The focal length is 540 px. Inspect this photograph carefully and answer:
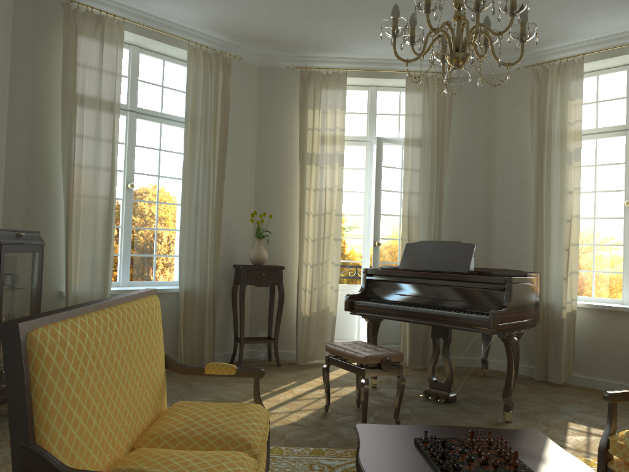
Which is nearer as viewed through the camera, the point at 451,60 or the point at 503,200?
the point at 451,60

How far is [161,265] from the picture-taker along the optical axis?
600cm

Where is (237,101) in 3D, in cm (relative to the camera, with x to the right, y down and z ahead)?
(-89, -156, 632)

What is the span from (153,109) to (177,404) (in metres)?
4.14

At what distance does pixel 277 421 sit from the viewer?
4.14 m

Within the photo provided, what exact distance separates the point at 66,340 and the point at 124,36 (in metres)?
4.66

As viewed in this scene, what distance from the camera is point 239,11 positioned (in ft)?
17.3

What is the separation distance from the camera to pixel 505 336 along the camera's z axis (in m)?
4.23

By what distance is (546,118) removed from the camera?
19.4 feet

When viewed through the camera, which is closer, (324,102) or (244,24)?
(244,24)

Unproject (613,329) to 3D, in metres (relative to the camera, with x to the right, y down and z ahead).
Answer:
(3.01, 0.94, 5.49)

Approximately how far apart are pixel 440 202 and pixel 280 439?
11.5 ft

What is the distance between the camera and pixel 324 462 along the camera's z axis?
3.35 m

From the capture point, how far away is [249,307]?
21.2 ft

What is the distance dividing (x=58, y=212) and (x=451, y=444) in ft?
13.4

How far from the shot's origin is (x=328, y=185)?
6.35 m

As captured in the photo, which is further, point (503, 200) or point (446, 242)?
point (503, 200)

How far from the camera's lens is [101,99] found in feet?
16.3

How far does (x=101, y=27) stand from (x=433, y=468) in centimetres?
469

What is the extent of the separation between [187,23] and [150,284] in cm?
276

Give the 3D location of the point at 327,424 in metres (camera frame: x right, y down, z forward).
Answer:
(0.10, 1.42, 4.11)

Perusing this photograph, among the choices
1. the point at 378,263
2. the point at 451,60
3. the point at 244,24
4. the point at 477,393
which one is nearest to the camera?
the point at 451,60

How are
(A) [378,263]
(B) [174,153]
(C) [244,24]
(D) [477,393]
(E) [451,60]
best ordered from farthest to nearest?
(A) [378,263]
(B) [174,153]
(C) [244,24]
(D) [477,393]
(E) [451,60]
